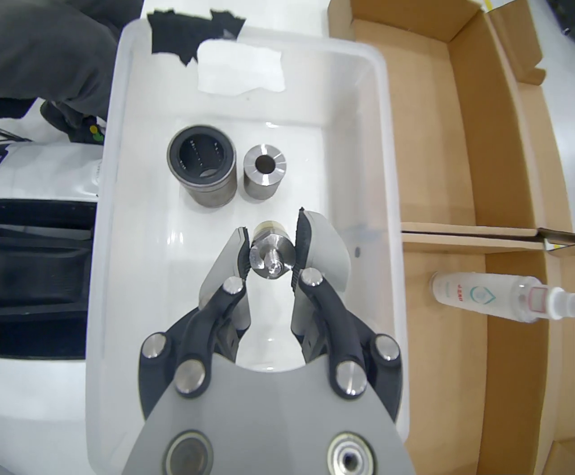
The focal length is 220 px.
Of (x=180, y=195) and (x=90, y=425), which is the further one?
(x=180, y=195)

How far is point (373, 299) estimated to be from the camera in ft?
0.542

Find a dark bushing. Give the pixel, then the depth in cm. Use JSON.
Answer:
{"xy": [202, 166], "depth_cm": 21.1}

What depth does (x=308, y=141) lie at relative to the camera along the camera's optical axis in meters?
0.255

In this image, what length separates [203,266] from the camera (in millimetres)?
221

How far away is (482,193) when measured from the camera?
267 millimetres

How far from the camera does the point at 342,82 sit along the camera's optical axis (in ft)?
0.635

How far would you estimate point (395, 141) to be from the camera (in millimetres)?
271

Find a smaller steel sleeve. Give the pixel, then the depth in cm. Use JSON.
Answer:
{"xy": [265, 173], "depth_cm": 20.6}

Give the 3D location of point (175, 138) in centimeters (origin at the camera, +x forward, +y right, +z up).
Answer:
(16.4, -8.0, 6.9)

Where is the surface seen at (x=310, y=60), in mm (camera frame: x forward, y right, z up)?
(172, 26, 138)

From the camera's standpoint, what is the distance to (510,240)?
200 millimetres

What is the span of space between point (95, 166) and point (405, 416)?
0.608m

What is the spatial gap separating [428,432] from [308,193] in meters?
0.319

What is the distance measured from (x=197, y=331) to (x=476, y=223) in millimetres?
361

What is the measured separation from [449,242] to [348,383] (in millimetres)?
195

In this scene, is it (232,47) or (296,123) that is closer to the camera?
(232,47)

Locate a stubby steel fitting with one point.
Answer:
(269, 260)

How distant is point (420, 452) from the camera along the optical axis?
224 millimetres

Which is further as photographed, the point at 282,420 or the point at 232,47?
the point at 232,47
